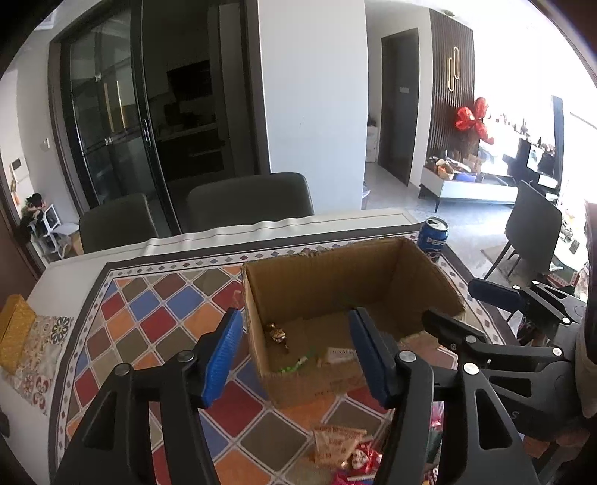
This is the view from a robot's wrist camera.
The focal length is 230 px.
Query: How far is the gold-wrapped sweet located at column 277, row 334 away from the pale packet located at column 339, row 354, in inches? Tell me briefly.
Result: ~3.9 in
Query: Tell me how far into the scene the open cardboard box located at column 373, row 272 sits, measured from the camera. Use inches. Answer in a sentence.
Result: It's roughly 13.0 in from the lens.
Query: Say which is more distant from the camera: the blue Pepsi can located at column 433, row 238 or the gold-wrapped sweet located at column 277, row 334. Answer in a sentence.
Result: The blue Pepsi can sits farther back.
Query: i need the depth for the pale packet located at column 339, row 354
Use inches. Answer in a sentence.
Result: It's roughly 11.8 in from the lens.
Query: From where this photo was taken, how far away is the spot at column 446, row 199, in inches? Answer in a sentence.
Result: I'd estimate 77.2 in.
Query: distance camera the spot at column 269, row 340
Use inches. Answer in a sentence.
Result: The depth is 13.2 in.
